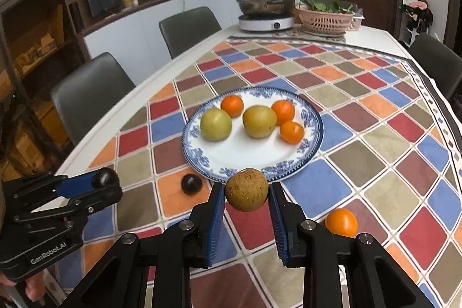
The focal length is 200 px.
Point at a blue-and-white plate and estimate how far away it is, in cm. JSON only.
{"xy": [217, 160], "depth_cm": 26.6}
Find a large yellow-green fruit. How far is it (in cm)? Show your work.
Pixel: (258, 119)
Opposite edges: (242, 121), (276, 121)
Size in pixels = 276 - 242 = 34 px
True size: about 4.7 cm
Depth = focal length * true size / size in pixels = 200 * 4.7 / 34 = 27.6 cm
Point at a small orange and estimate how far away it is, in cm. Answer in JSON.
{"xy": [341, 222], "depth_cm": 16.3}
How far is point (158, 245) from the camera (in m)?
0.067
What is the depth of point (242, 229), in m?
0.198
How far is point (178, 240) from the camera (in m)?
0.067
